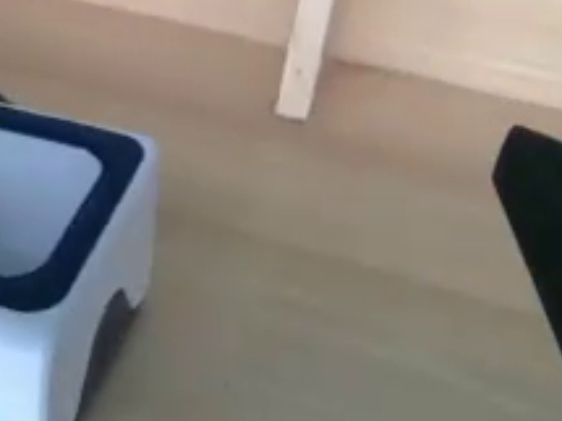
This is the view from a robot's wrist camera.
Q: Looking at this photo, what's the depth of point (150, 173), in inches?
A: 11.4
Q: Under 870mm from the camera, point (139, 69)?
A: yes
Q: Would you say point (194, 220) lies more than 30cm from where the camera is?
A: yes
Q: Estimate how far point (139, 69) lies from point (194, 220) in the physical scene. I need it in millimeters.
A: 159
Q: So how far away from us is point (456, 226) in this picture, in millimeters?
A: 414
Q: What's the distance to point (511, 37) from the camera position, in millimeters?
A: 525
